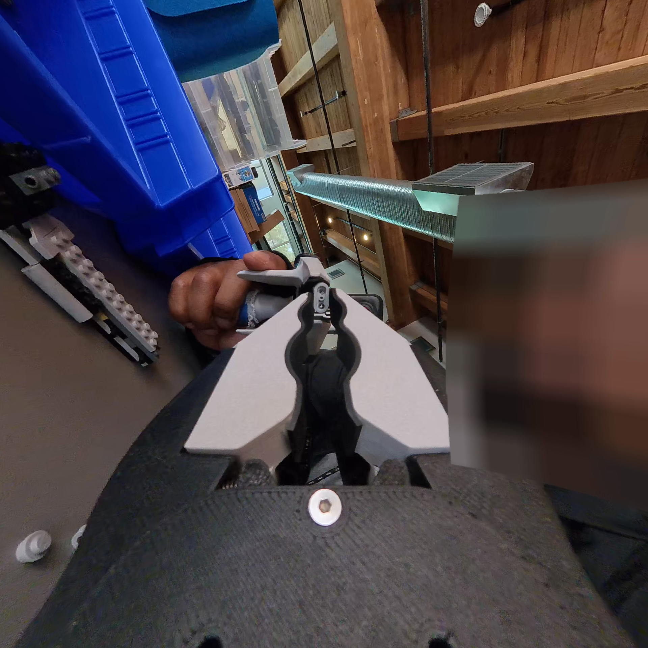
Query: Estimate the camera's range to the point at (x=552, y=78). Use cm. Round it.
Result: 203cm.
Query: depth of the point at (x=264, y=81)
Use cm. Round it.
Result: Maybe 135cm.
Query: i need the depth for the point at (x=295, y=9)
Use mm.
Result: The point at (x=295, y=9) sits about 4729mm away.
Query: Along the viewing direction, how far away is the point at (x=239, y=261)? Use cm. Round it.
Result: About 22cm.
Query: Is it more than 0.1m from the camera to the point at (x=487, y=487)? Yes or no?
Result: No
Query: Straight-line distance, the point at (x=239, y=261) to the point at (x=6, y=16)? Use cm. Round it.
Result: roughly 26cm
